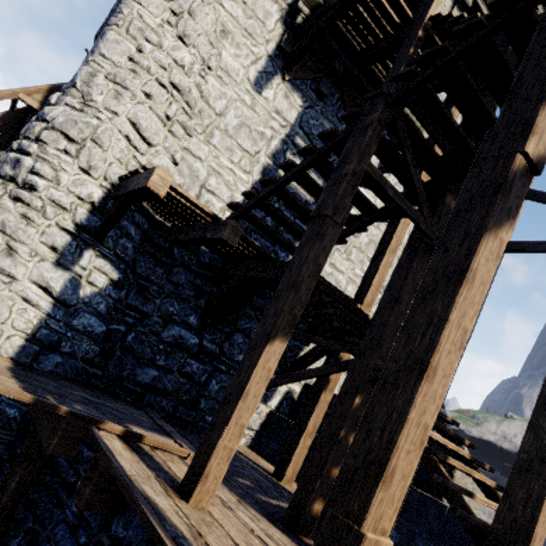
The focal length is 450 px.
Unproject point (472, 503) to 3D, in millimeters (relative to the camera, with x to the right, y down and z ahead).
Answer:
(3416, 3964, 7355)

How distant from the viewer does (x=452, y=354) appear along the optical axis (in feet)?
8.94

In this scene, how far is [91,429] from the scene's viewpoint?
206 inches

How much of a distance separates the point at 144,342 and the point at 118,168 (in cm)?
323

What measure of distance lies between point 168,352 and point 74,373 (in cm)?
176

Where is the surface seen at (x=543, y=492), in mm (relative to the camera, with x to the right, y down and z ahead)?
(2268, 1845, 3605)

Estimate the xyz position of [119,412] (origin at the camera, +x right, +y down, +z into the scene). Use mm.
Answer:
(-2380, 2189, 6795)

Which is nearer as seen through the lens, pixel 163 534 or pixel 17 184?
pixel 163 534

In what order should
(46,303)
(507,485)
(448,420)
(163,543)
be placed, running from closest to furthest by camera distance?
(163,543)
(507,485)
(448,420)
(46,303)

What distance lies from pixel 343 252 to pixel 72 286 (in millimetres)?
6767

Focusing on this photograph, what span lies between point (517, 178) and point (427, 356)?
4.40 ft

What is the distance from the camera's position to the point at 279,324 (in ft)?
15.8

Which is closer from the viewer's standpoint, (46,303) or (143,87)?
(46,303)

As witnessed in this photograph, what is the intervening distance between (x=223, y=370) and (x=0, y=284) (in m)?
4.57

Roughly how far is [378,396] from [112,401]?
5936mm

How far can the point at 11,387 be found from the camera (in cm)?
523

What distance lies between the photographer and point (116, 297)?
837 centimetres

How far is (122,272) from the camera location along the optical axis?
333 inches

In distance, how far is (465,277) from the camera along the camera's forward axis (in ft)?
9.10

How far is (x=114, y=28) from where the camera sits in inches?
337

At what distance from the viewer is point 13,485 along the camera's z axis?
5758 mm

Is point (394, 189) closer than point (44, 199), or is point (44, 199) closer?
point (394, 189)

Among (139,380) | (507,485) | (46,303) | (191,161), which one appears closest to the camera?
(507,485)
